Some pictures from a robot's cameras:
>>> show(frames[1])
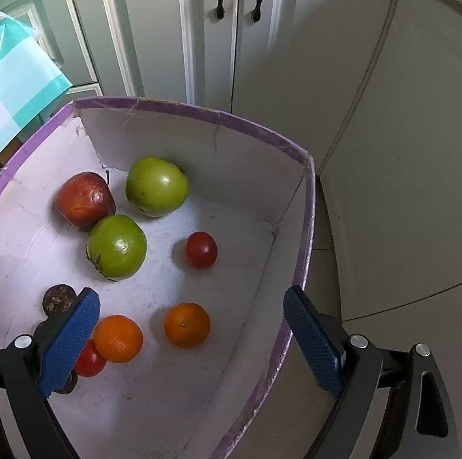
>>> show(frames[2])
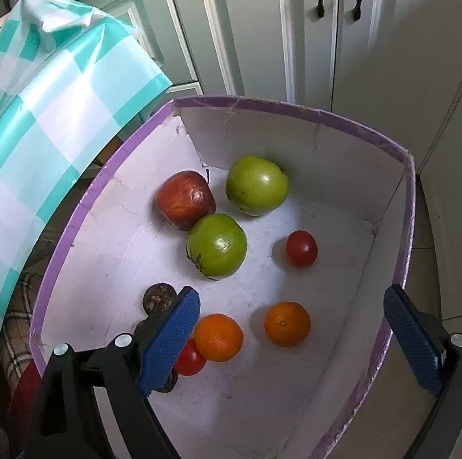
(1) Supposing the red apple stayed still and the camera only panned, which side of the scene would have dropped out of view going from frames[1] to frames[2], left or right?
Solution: Right
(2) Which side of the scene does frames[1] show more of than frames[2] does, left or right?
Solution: Right
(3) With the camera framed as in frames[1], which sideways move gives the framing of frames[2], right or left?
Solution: Left
